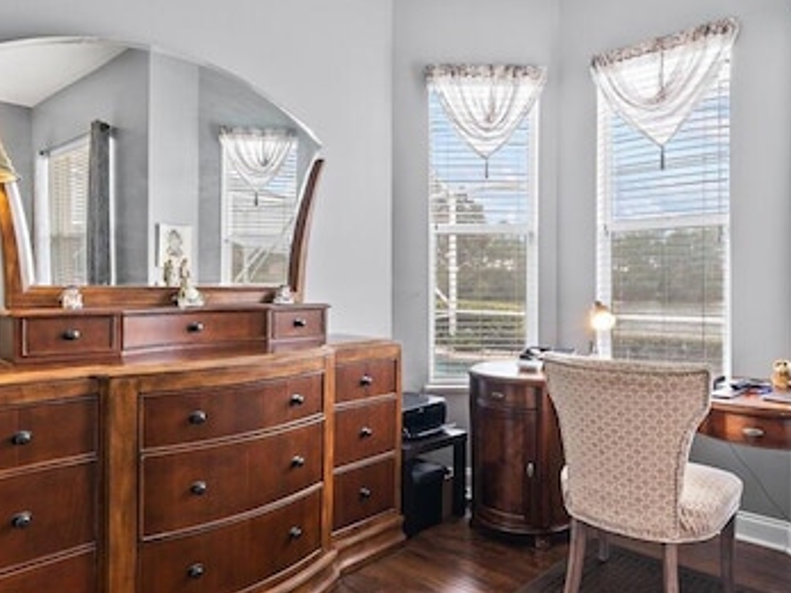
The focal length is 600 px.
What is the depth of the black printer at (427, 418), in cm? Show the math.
Edges: (418, 392), (418, 437)
Real span ≈ 24.8 cm
Span in the image = 437 - 392 = 45 px
Distance from the camera = focal length · real span / span in the image = 600 · 24.8 / 45 = 330.7 cm
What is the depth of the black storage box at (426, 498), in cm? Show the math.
Edges: (421, 459), (413, 536)
Real span ≈ 40.6 cm
Span in the image = √((421 - 413)² + (536 - 459)²) = 77 px
Distance from the camera = focal length · real span / span in the image = 600 · 40.6 / 77 = 316.4 cm
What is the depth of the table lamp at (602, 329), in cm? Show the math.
Edges: (603, 301), (600, 357)
Real span ≈ 30.2 cm
Span in the image = √((603 - 600)² + (357 - 301)²) = 56 px
Distance from the camera = focal length · real span / span in the image = 600 · 30.2 / 56 = 323.6 cm
